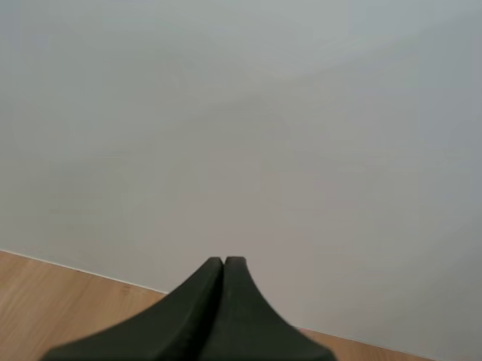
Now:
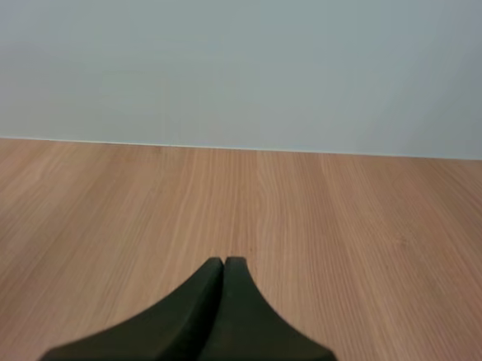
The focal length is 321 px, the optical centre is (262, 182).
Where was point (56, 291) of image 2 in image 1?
out of view
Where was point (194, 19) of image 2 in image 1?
[184, 208]
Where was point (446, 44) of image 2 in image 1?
[406, 272]
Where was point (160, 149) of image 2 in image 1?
[128, 288]
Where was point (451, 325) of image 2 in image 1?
out of view
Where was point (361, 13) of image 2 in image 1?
[335, 236]
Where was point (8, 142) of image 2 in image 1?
out of view
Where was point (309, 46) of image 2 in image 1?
[284, 248]
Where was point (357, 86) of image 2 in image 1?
[322, 283]
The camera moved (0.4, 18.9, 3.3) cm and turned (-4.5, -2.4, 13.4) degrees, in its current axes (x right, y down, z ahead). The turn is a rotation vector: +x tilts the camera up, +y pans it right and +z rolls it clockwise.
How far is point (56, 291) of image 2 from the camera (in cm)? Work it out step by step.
In image 1: out of view, so can't triangulate
Estimated depth ≈ 24.3 cm
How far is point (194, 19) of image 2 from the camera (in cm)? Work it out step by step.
In image 1: (184, 208)
Lens distortion: small
Corrected for the turn = (184, 208) rotated by (4.5, 2.4, -13.4) degrees = (203, 198)
Shift in y = 198 - 19 = 179 px
Pixels from centre = 198 - 182 = 16 px
Depth = (focal length × move down - pixels from centre × move ahead) / shift = (321 × 18.9 - 16 × 3.3) / 179 = (6066.9 - 52.8) / 179 = 6014.1 / 179 = 33.6 cm
